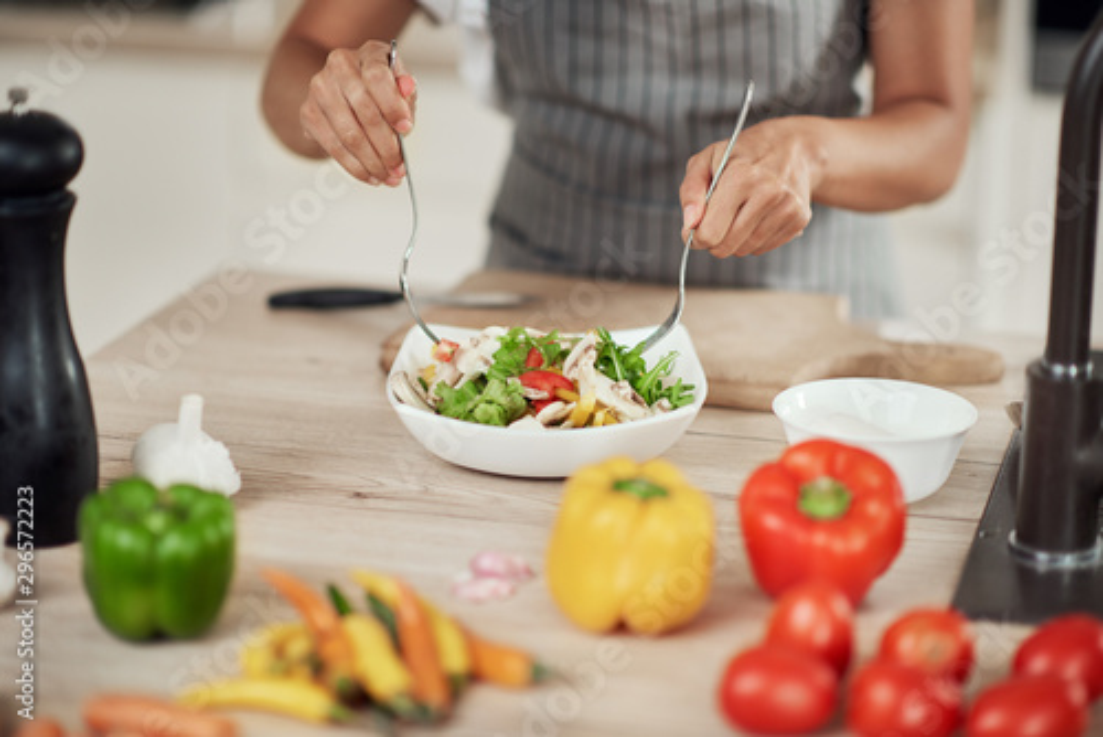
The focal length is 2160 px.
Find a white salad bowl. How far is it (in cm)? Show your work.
Position in the image: (548, 442)
Edge pixels: (404, 424), (700, 409)
Size in the image = √((700 − 404)² + (424 − 409)²) = 296 px
Real size ≈ 19.0 cm
Distance = focal length × real size / size in the image = 2160 × 19.0 / 296 = 138.6 cm
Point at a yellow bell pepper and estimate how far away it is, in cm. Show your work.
Position in the image: (632, 548)
Edge pixels: (614, 627), (649, 462)
Size in the image = √((649 − 614)² + (627 − 462)²) = 169 px
Real size ≈ 9.3 cm
Distance = focal length × real size / size in the image = 2160 × 9.3 / 169 = 118.9 cm
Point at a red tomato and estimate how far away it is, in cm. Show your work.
Position in the image: (815, 623)
Edge pixels: (779, 599), (852, 649)
Size in the image = √((852 − 779)² + (649 − 599)²) = 88 px
Real size ≈ 4.7 cm
Distance = focal length × real size / size in the image = 2160 × 4.7 / 88 = 115.4 cm
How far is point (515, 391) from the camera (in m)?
1.410
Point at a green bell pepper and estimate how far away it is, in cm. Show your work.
Position in the image: (157, 559)
Edge pixels: (131, 479), (181, 636)
Size in the image = √((181 − 131)² + (636 − 479)²) = 165 px
Real size ≈ 9.0 cm
Distance = focal length × real size / size in the image = 2160 × 9.0 / 165 = 117.8 cm
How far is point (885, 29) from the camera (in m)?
1.791
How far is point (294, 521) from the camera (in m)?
1.353
